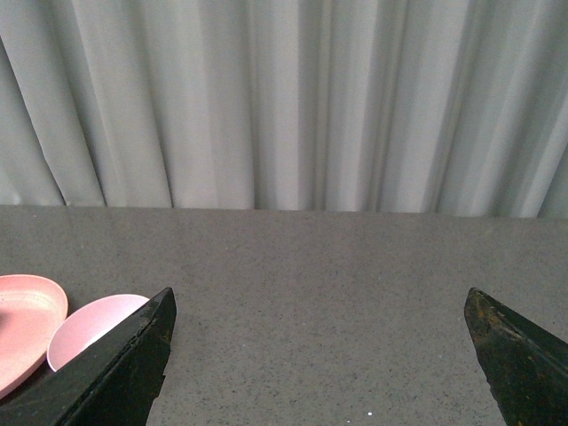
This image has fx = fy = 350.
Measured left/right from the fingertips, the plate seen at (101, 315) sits 9.5 inches left.
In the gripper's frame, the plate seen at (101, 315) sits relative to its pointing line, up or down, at 10.2 inches down.
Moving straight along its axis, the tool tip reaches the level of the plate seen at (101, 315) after 9.7 inches.
